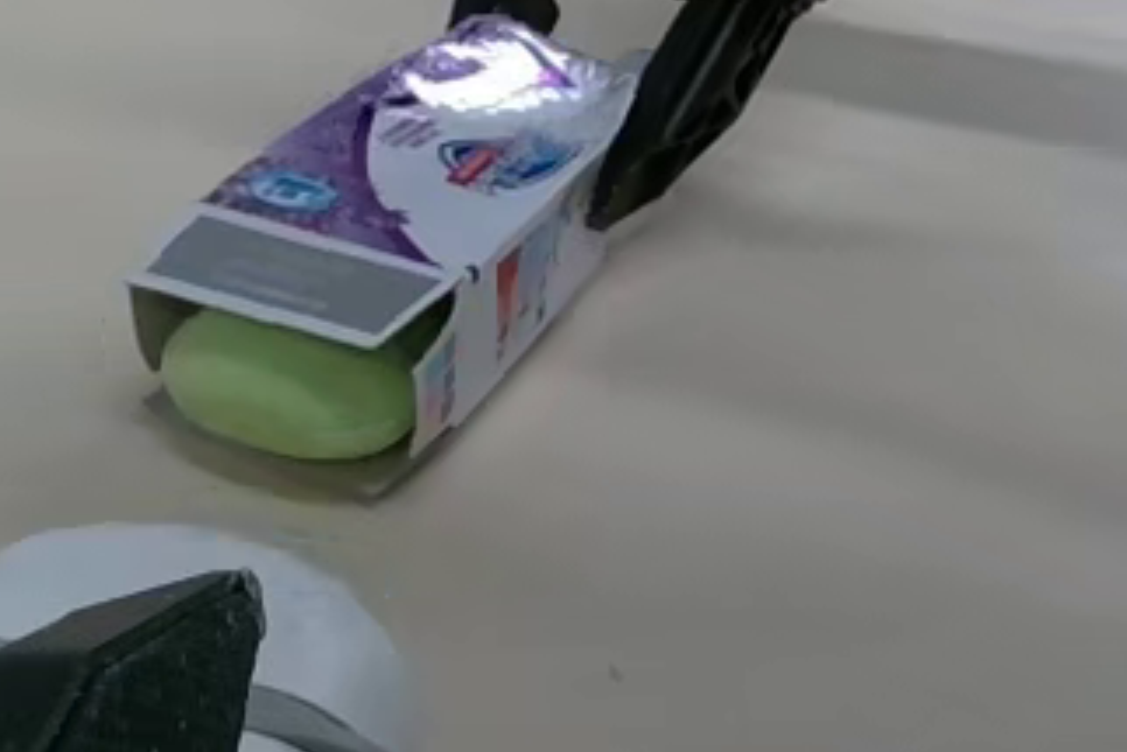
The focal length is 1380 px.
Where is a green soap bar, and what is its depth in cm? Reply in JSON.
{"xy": [246, 382], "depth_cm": 23.9}
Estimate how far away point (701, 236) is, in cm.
32.7
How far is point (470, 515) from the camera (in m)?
0.241
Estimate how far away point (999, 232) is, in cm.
33.6
